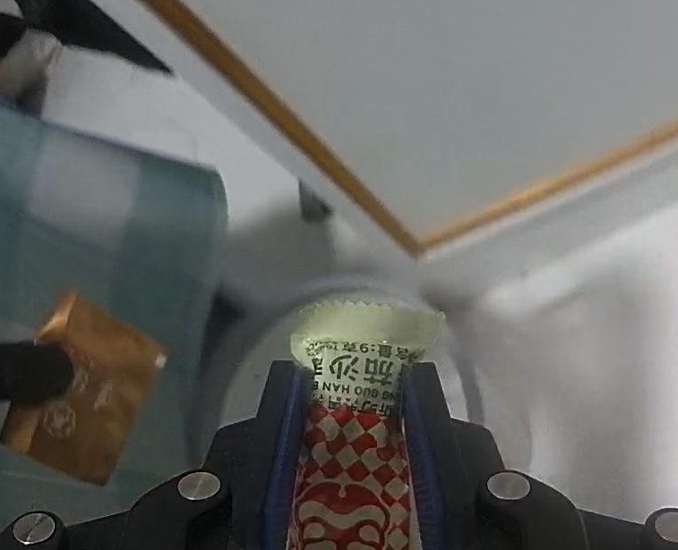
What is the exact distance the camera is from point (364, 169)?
1.076 ft

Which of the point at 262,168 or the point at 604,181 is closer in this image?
the point at 604,181

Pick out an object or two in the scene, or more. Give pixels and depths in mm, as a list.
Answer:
- red-and-white checked sachet (349, 520): 101 mm

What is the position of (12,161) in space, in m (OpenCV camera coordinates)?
(-0.203, -0.067, 0.296)

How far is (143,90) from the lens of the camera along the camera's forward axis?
1.087 meters

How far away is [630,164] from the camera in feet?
1.185

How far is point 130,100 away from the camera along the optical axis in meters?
1.103

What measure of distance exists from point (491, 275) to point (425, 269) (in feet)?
0.272

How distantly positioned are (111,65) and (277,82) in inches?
47.85

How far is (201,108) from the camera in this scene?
36.69 inches

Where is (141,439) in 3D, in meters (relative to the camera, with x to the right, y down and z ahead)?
(-0.128, 0.108, 0.331)

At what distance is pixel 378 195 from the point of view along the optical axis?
353mm

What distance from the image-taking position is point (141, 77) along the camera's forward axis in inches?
44.02

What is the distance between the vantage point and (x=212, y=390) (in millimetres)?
371

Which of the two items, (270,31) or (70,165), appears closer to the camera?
(270,31)

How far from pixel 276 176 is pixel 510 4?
1.825 ft

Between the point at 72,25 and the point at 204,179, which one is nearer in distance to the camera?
the point at 72,25

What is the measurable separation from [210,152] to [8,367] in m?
0.757
